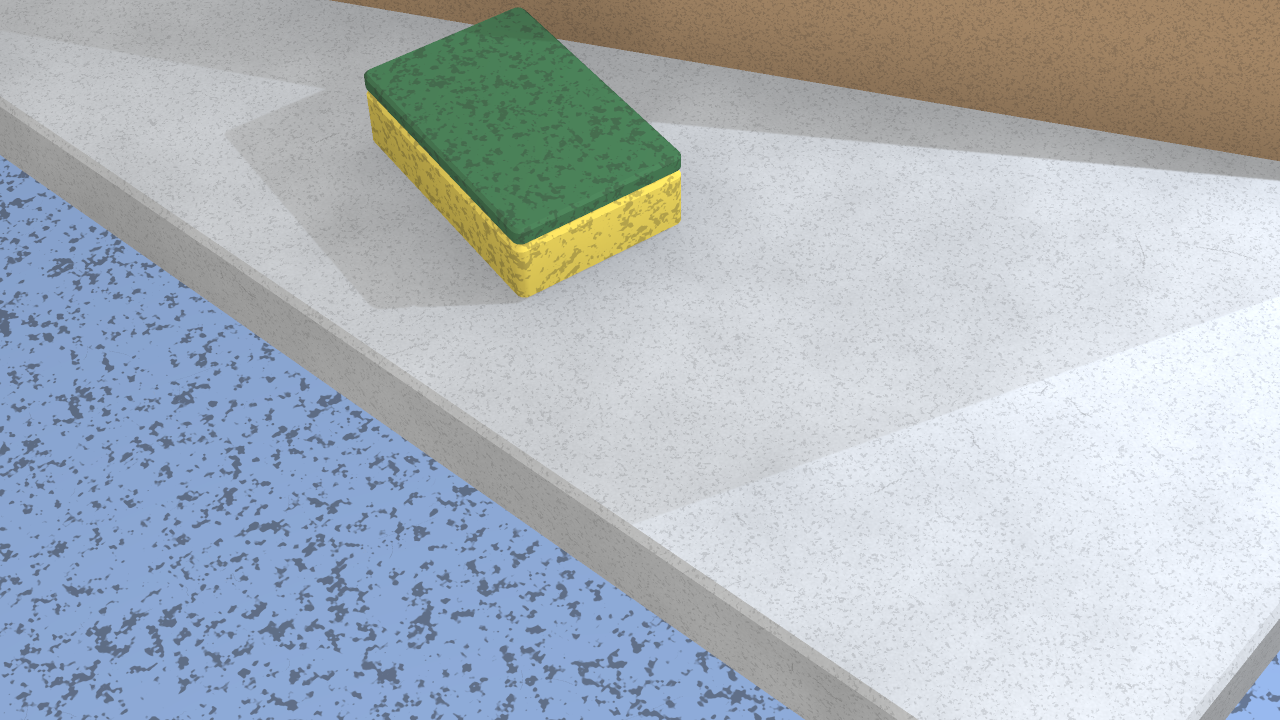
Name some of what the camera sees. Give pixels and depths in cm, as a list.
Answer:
- sponge (524, 150): 56.2 cm

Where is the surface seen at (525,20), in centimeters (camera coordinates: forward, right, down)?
(60.3, -3.5, -10.2)

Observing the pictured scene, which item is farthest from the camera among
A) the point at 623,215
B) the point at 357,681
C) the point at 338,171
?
the point at 357,681

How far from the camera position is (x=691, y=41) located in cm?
62.6

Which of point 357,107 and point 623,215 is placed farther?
point 357,107

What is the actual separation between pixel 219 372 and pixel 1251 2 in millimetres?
1107

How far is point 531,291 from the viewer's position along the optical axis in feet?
1.829

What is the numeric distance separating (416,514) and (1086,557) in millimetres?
989

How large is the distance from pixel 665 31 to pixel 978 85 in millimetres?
99

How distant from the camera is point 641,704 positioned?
4.367 feet

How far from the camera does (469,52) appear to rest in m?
0.593

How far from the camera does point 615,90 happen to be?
62.3 centimetres

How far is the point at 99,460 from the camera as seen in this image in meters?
1.484

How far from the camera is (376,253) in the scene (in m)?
0.574

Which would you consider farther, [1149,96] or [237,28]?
[237,28]

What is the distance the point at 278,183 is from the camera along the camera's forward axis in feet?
1.954

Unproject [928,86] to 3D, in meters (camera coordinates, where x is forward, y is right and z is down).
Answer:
(0.613, 0.088, -0.084)
